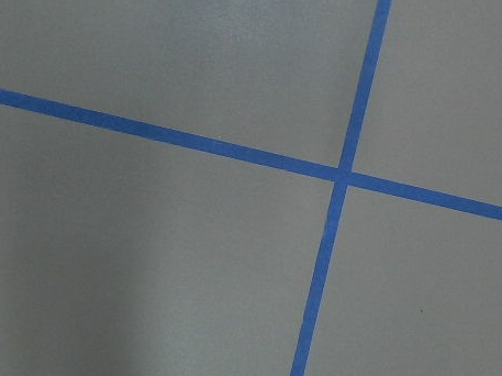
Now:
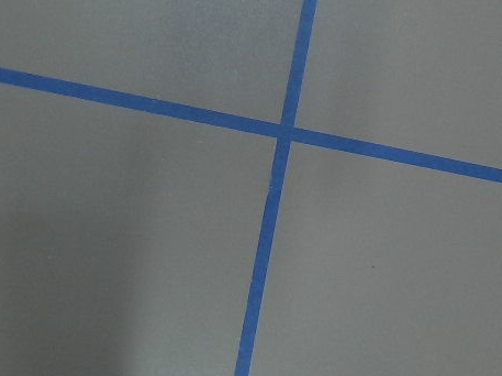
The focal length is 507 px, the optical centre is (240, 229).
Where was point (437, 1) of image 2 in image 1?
out of view
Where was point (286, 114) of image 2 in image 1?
[344, 160]
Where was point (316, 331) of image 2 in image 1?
[366, 374]
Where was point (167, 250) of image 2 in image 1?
[222, 292]
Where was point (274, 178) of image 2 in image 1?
[330, 223]
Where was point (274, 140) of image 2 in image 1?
[330, 183]
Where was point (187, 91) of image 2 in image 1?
[246, 134]
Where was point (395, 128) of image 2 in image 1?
[453, 174]
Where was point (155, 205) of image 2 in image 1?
[212, 247]
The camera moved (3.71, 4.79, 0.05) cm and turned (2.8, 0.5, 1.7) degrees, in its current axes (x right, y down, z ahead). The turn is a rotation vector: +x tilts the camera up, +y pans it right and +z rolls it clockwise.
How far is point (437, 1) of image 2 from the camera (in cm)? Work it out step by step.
In image 1: out of view, so can't triangulate
Estimated depth ≈ 37.5 cm
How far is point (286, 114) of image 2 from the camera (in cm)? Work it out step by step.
In image 1: (344, 160)
Lens distortion: small
Corrected for the turn = (344, 160) rotated by (-2.8, -0.5, -1.7) degrees = (337, 182)
Parallax in y = 182 - 114 = 68 px
Pixels from centre = 182 - 229 = -47 px
Depth = (focal length * move down - pixels from centre * move ahead) / parallax = (507 * 4.79 - (-47) * 0.05) / 68 = (2428.53 - (-2.35)) / 68 = 2430.88 / 68 = 35.7 cm
